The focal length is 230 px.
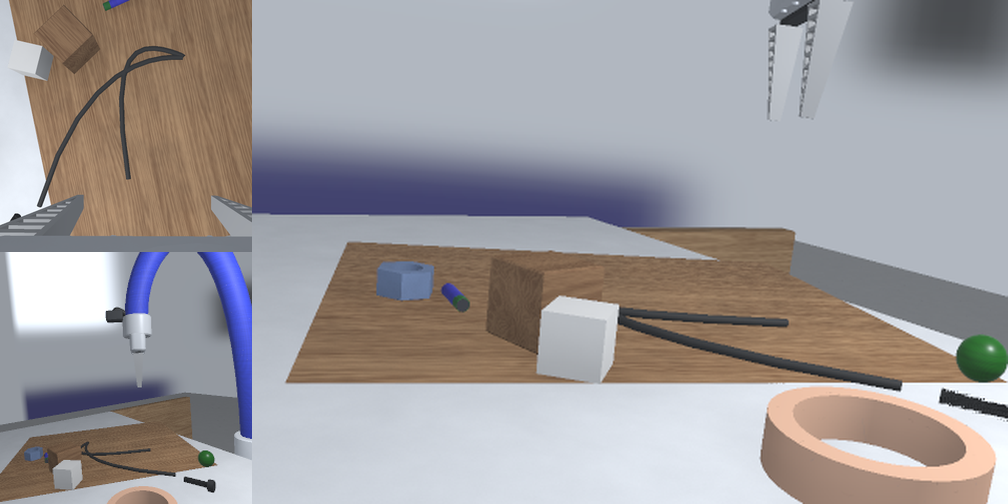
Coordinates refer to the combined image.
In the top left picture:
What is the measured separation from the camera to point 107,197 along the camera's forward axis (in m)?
0.324

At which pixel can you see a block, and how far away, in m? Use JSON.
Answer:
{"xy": [68, 39], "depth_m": 0.282}

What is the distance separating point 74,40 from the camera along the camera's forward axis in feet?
0.922

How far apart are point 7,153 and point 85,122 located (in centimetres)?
12.2

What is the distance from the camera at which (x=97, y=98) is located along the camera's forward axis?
0.330 metres

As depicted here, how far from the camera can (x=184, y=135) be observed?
1.046 ft

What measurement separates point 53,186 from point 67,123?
9.4cm

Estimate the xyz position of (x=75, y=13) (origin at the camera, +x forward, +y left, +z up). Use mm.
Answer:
(337, 74, 166)

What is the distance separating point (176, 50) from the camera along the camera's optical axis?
0.324m

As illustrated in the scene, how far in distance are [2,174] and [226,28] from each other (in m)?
0.388

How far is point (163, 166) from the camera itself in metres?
0.320

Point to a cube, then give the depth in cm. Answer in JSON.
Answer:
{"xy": [30, 60], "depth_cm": 30.0}

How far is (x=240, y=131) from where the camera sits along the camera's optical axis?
0.313 metres

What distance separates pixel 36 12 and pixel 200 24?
0.243 meters

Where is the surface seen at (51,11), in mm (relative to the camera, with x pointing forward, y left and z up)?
(340, 111, 169)

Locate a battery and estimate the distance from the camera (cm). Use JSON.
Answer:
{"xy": [113, 4], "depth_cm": 32.4}

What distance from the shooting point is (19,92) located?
33.9 centimetres
